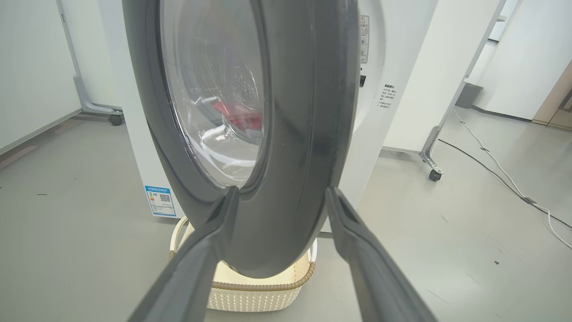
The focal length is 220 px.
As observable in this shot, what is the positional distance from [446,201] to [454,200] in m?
0.050

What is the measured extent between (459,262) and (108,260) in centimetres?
90.4

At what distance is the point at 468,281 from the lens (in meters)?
0.580

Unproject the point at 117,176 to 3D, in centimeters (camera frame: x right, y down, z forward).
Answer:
(-49.9, 1.6, 62.4)

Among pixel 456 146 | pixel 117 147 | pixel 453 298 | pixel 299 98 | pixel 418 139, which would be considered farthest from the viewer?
pixel 456 146

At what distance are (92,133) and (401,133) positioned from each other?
125.1cm

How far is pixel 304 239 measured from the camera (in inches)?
5.57

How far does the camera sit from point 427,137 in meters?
0.985

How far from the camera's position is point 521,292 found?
568 millimetres

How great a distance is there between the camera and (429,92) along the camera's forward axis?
0.865m

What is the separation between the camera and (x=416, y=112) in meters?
0.916

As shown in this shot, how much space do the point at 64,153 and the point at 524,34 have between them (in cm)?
349.8

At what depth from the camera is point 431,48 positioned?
2.531ft

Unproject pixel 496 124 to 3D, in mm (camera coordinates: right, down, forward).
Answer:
(2023, -451, 2042)

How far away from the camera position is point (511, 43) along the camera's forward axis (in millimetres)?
2055

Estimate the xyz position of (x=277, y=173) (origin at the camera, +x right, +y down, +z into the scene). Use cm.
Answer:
(-0.6, 0.1, 13.5)

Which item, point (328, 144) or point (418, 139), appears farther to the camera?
point (418, 139)

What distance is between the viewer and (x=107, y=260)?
434mm

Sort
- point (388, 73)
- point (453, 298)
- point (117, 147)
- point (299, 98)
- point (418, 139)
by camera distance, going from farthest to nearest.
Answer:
point (418, 139), point (117, 147), point (453, 298), point (388, 73), point (299, 98)

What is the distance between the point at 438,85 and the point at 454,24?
210 millimetres

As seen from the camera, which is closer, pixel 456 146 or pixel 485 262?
pixel 485 262

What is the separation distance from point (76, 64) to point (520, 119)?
149.74 inches

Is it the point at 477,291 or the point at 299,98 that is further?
the point at 477,291
